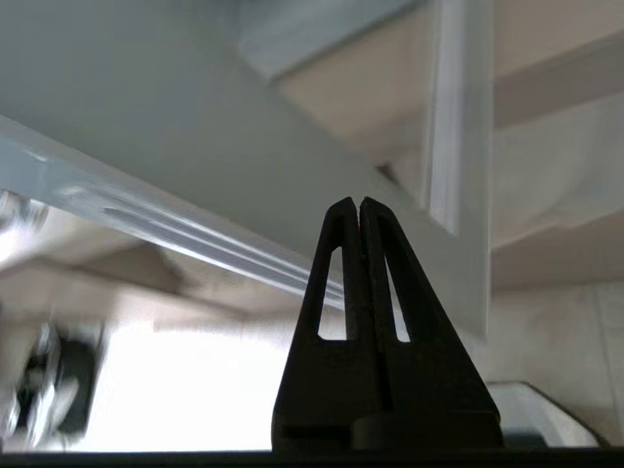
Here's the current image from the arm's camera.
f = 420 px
> Checking: how far is pixel x=598, y=143 from pixel x=504, y=374 (cm)?
72.4 centimeters
> is pixel x=598, y=143 closer than 82 centimeters to the camera
yes
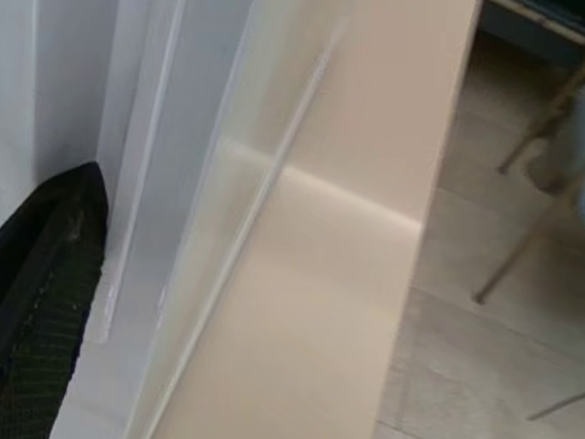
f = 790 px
> Checking: how far is pixel x=533, y=132 from pixel x=276, y=372 (cm)?
205.7 centimeters
> is pixel x=577, y=50 closer than 100 centimeters to the camera
no
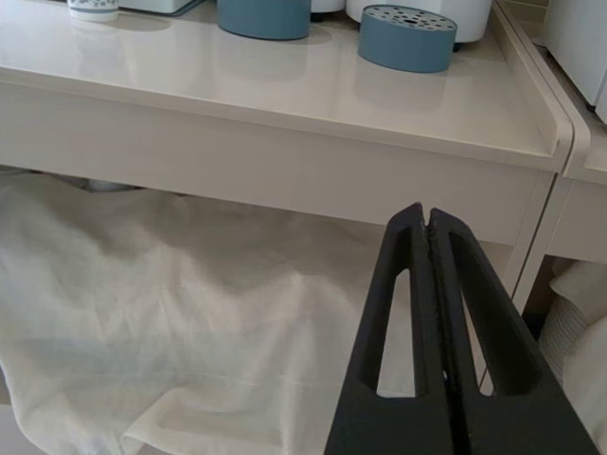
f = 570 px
> Checking: how far is the white mini fridge seen at x=591, y=10 from pixel x=432, y=144 (cm)?
31.5 centimeters
> is pixel x=550, y=109 closer than 40 centimeters to the camera
no
